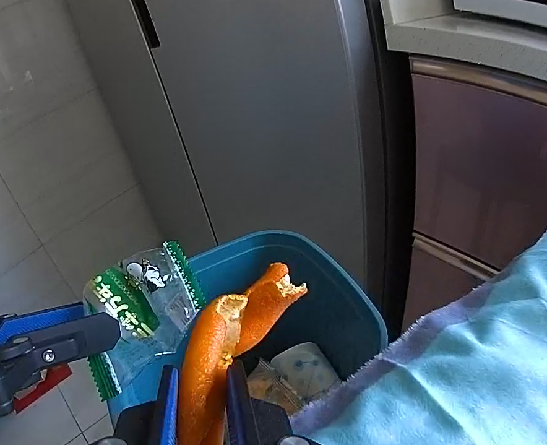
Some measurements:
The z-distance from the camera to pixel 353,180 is 608 mm.
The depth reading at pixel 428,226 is 652 mm.
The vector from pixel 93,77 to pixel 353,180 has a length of 958 mm.
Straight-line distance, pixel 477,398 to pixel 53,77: 1292 mm.
